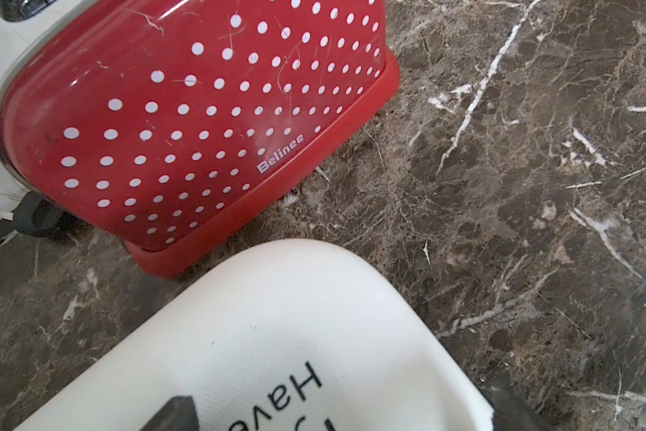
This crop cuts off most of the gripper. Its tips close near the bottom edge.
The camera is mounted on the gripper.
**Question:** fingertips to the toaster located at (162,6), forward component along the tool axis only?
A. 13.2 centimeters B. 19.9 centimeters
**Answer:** A

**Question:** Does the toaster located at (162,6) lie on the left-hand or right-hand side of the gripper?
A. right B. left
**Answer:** B

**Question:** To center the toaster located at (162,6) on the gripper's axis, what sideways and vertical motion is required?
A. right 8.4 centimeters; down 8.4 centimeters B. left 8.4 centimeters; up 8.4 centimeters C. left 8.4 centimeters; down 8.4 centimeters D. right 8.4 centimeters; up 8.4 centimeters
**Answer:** B

